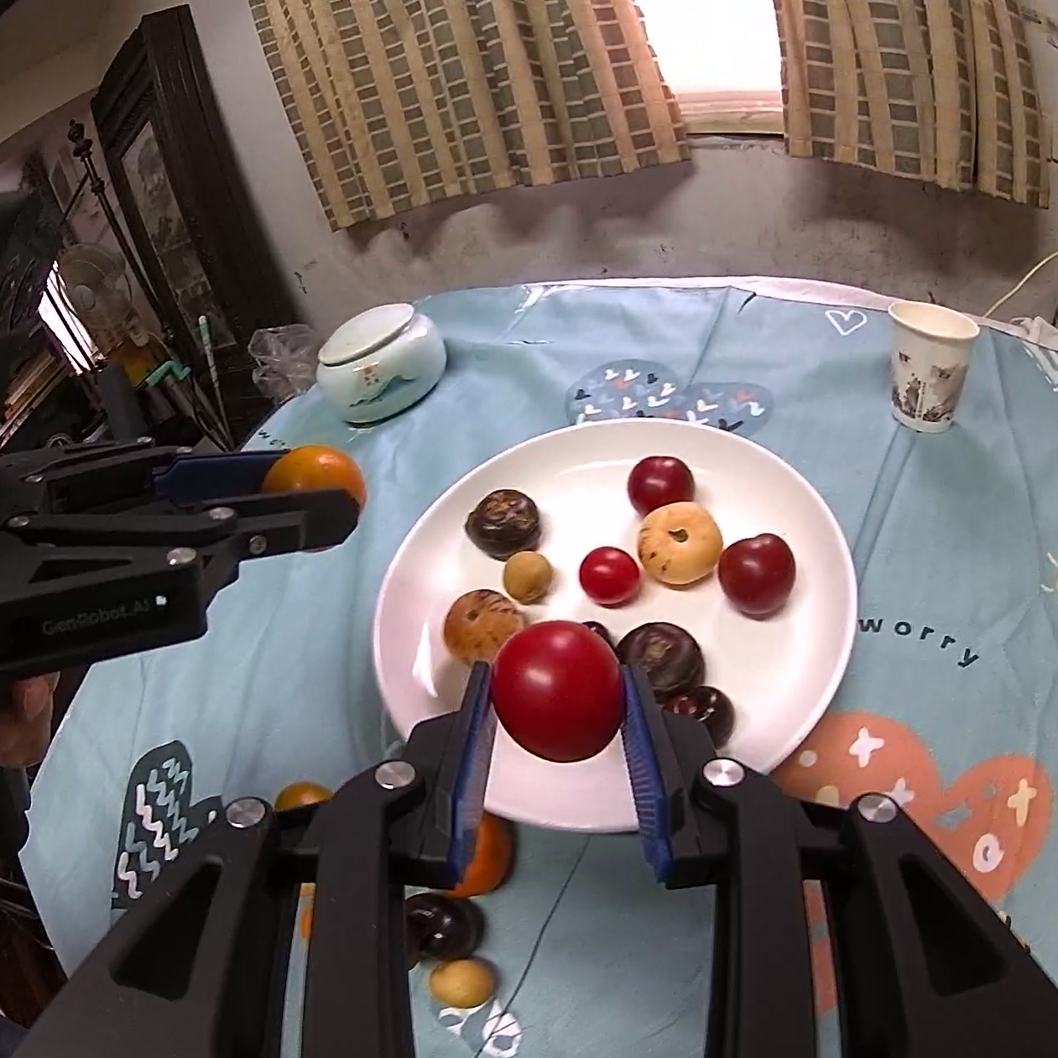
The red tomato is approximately 0.03 meters in width.
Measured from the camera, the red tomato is 0.10 meters away.
